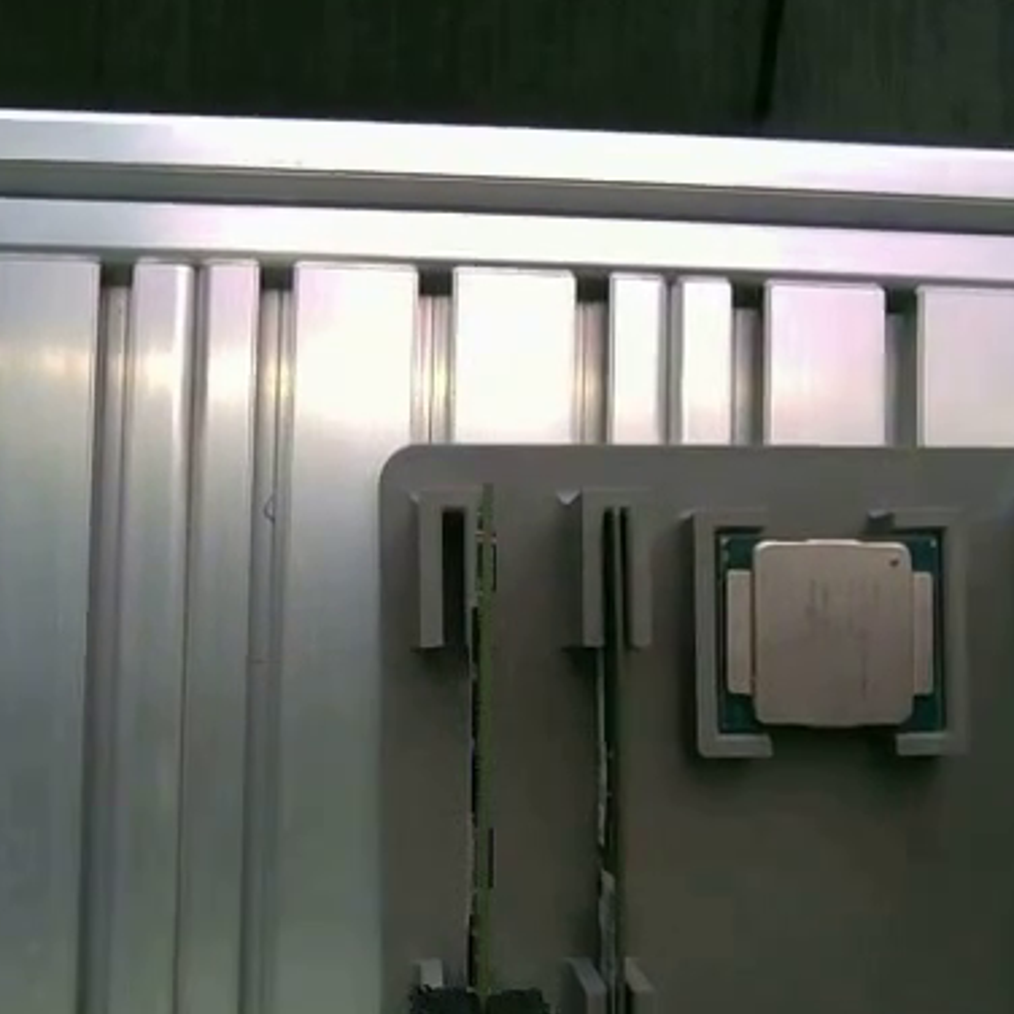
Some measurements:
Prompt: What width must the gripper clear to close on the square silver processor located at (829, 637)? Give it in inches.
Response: about 1.7 in

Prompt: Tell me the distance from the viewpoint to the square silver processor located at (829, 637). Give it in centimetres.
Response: about 24.5 cm

